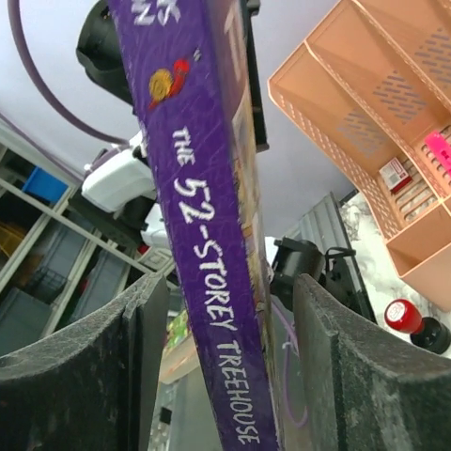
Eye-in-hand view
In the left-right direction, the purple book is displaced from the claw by 7 mm to the left.
